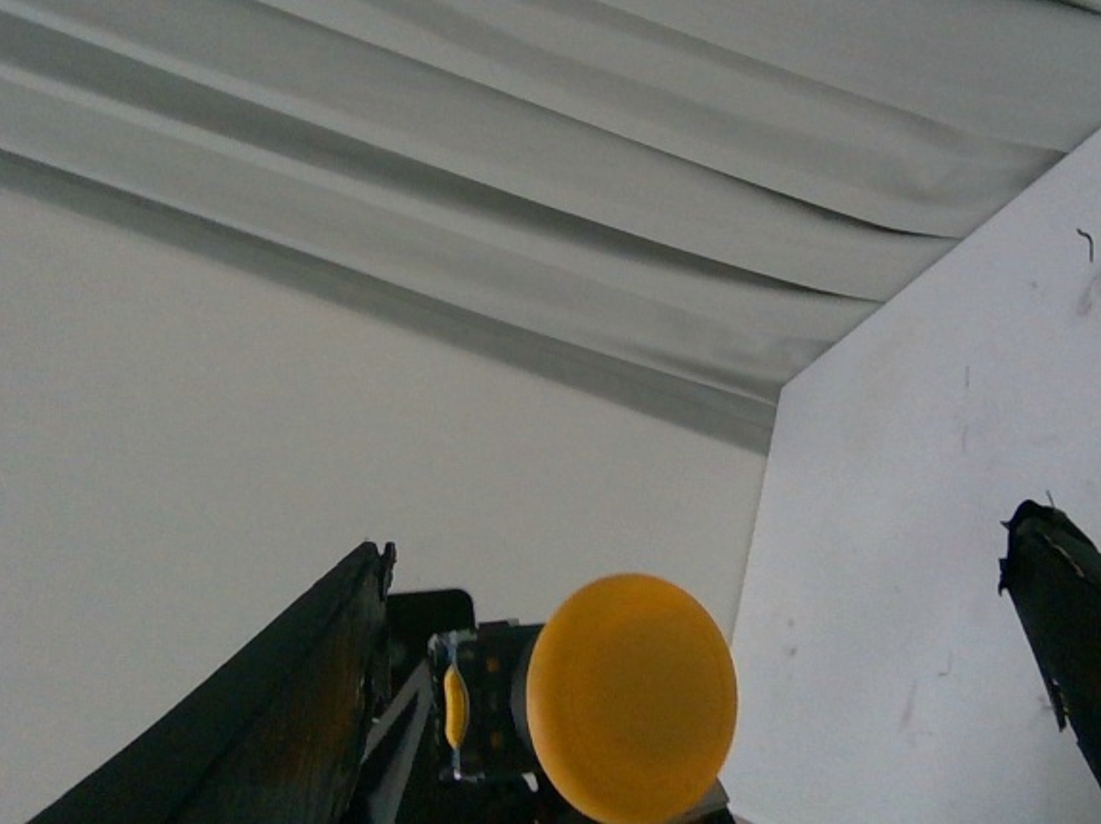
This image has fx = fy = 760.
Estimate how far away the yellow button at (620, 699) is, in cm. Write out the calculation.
Real span ~ 3.2 cm
Opposite edges: (527, 699), (735, 699)
Span in the image = 735 - 527 = 208 px
Distance = focal length * real span / span in the image = 760 * 3.2 / 208 = 11.7 cm
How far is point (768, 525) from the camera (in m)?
0.862
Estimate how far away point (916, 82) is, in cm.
47.5
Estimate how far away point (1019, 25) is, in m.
0.432
